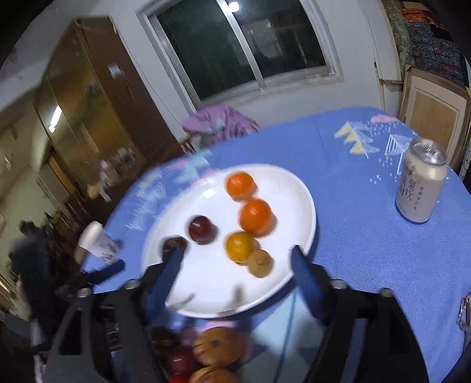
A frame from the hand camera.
To grasp the tan fruit, the gripper must open about 0.028 meters.
The tan fruit sits 0.179 meters from the camera.
